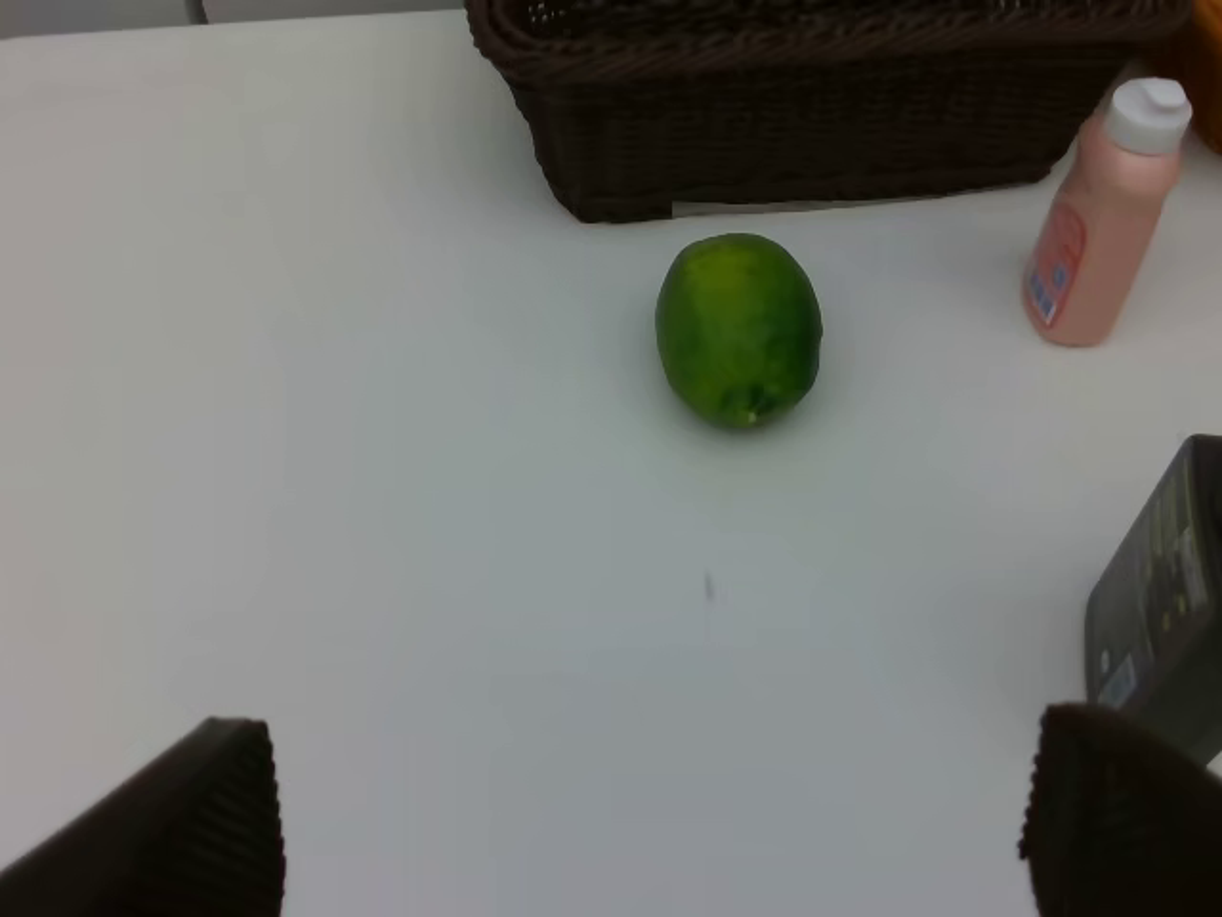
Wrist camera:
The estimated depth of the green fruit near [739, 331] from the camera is 0.419 m.
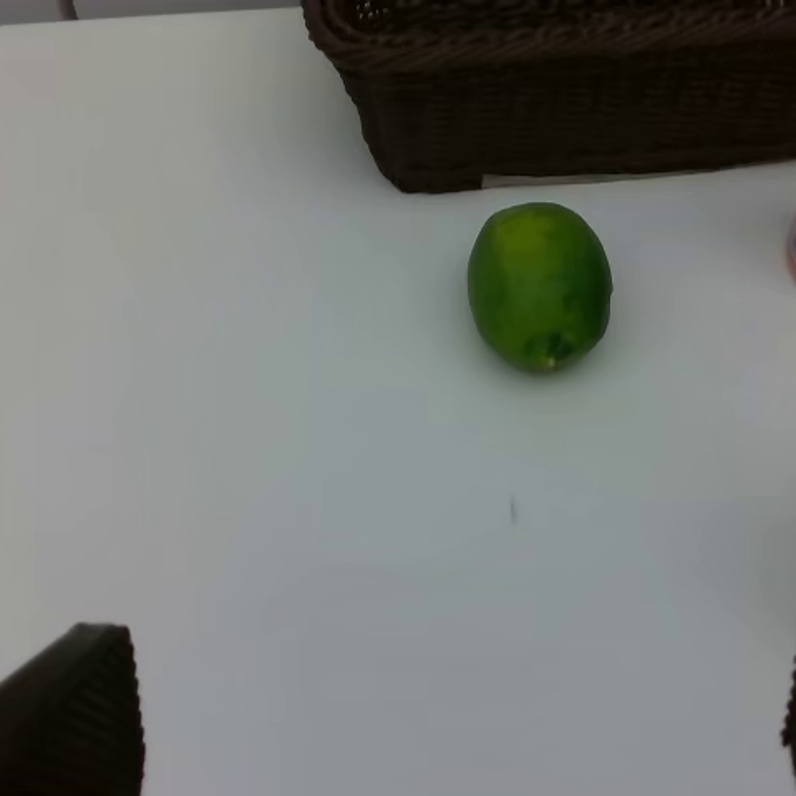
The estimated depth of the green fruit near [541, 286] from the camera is 0.418 m.
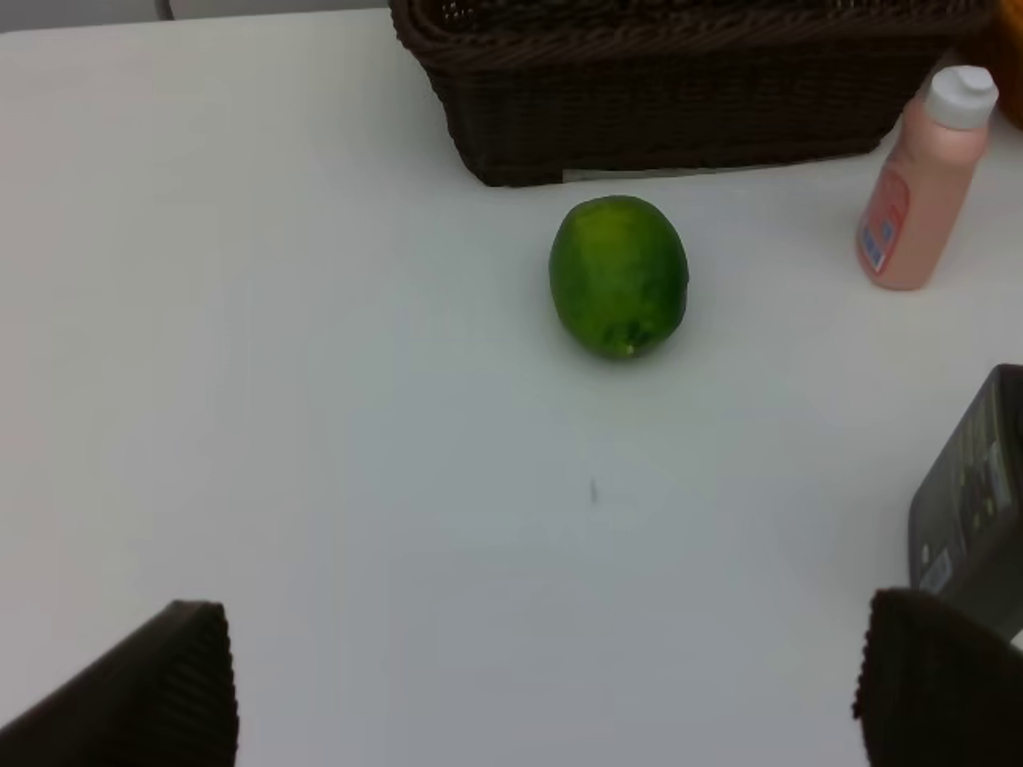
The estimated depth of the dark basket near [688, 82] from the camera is 0.464 m.
